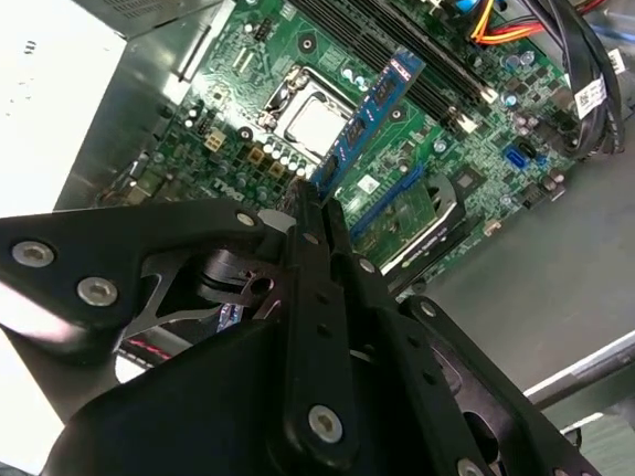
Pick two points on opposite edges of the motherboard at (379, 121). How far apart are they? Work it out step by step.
True span ≈ 25.9 cm
Edge pixels: (203, 62), (563, 183)
Apparent span = √((563 - 203)² + (183 - 62)²) = 380 px
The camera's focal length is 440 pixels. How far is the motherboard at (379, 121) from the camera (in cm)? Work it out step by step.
Depth = focal length · true span / apparent span = 440 · 25.9 / 380 = 30.0 cm
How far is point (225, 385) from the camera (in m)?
0.072
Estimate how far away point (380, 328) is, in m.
0.100
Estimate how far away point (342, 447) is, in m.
0.063
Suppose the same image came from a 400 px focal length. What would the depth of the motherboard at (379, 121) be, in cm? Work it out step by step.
Depth = focal length · true span / apparent span = 400 · 25.9 / 380 = 27.3 cm
